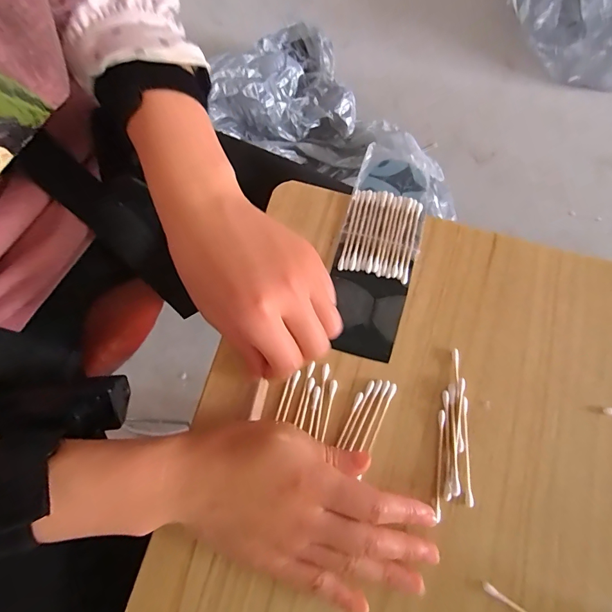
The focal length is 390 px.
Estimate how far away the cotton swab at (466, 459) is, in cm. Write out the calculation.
Opposite edges: (461, 396), (469, 507)
Physical size ≈ 7.7 cm
Size in the image = √((469 − 461)² + (507 − 396)²) = 111 px
Distance from the camera = focal length × physical size ÷ size in the image = 390 × 7.7 ÷ 111 = 27.1 cm
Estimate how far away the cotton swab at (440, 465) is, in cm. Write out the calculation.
Opposite edges: (441, 409), (438, 522)
Physical size ≈ 7.7 cm
Size in the image = √((441 − 438)² + (522 − 409)²) = 113 px
Distance from the camera = focal length × physical size ÷ size in the image = 390 × 7.7 ÷ 113 = 26.6 cm
